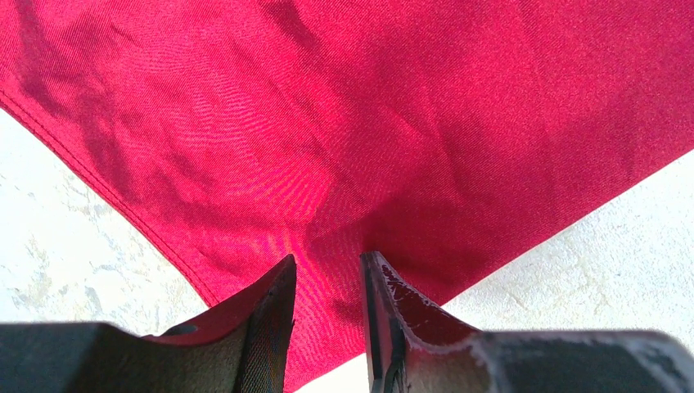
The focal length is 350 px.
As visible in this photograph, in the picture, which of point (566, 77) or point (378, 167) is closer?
point (566, 77)

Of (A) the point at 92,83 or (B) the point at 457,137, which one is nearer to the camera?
(B) the point at 457,137

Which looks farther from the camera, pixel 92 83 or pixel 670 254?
pixel 92 83

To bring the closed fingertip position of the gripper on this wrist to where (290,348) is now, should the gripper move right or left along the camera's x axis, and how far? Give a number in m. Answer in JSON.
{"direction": "left", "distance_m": 0.024}

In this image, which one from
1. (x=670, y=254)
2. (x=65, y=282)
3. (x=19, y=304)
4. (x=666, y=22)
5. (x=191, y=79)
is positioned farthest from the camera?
(x=19, y=304)

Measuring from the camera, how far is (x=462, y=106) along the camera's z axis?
119 mm

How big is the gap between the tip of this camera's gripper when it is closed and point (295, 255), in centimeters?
2.2

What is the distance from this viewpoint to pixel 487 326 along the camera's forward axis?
149 millimetres

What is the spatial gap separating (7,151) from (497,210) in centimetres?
24.0

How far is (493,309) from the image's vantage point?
5.70 inches

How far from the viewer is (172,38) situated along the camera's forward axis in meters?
0.138

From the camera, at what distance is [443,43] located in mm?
113

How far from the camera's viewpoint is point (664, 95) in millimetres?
103

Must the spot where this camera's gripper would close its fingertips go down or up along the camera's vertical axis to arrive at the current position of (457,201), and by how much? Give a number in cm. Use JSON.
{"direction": "up", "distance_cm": 2.5}

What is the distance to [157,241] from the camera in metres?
0.178

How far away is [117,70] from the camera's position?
0.150 m

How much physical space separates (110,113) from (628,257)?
0.719 ft

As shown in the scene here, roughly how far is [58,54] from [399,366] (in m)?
0.187

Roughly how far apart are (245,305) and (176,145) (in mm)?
98

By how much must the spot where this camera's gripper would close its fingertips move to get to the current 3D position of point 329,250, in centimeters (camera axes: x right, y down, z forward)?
(-0.2, -0.3, 0.6)

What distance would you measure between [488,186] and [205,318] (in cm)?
10.0

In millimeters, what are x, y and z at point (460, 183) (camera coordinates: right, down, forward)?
(39, -6, 128)

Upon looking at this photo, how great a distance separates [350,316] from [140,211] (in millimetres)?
116

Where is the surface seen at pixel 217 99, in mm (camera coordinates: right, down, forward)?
(-55, -41, 144)

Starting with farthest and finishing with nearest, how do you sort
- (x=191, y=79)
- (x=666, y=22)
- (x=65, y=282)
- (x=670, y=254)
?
(x=65, y=282), (x=191, y=79), (x=670, y=254), (x=666, y=22)

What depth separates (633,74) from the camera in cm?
10.3

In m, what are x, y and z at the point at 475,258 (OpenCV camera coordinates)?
(0.049, 0.023, 0.138)
